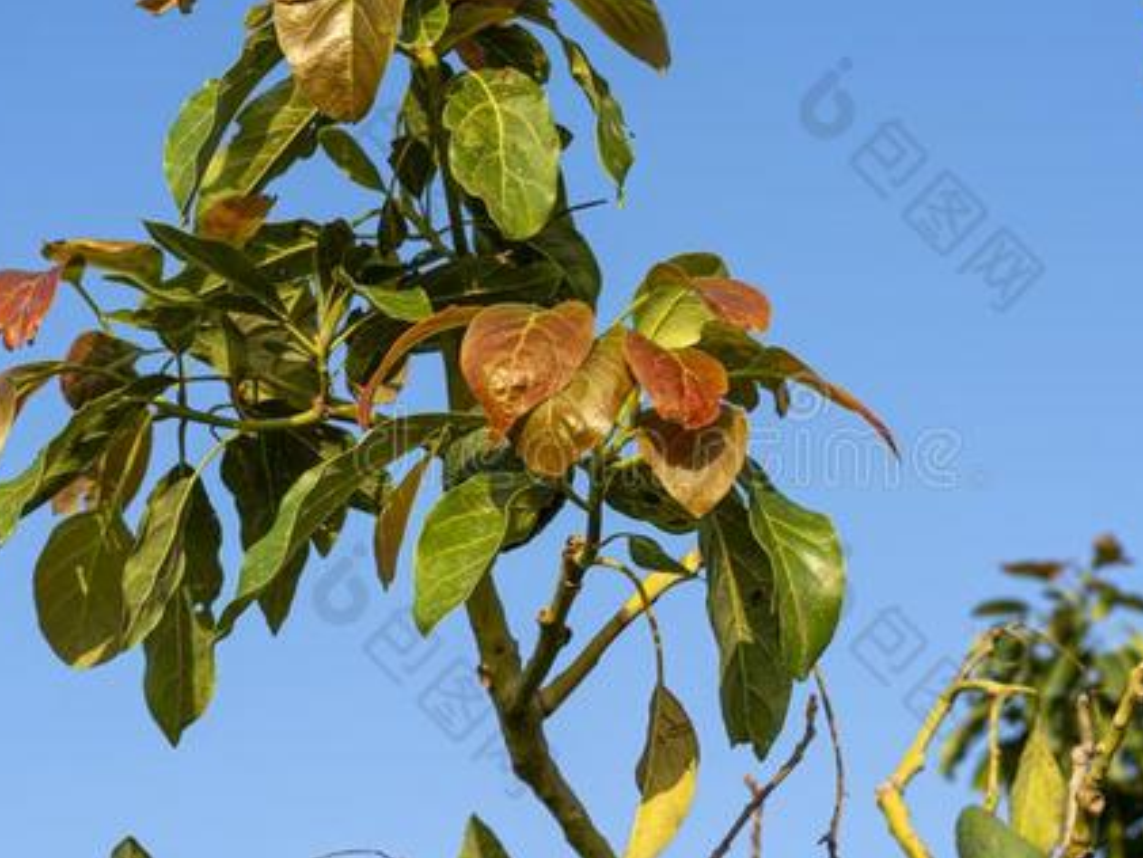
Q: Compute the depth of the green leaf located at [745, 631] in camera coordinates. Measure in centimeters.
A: The depth is 226.9 cm.
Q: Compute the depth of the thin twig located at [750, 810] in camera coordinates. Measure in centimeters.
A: The depth is 223.1 cm.
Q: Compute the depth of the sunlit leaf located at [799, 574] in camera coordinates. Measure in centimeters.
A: The depth is 215.7 cm.
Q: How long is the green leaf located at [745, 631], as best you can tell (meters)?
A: 0.180 m end to end.
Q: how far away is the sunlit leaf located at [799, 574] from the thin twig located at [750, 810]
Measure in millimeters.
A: About 184 mm.
